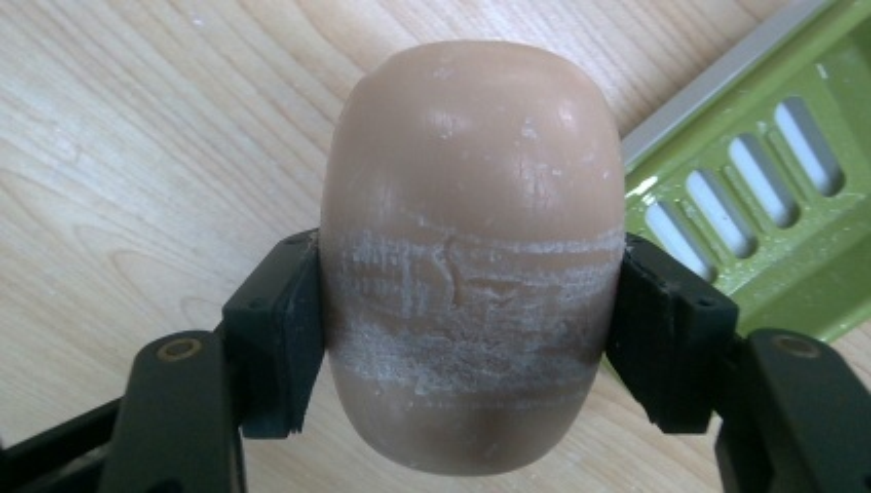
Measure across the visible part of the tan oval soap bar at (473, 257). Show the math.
Physical span ≈ 5.2 cm
Edge pixels: (321, 257), (619, 257)
Span in the image = 619 - 321 = 298 px
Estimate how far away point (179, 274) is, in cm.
16.9
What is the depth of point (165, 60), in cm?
14.4
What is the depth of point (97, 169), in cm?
15.4
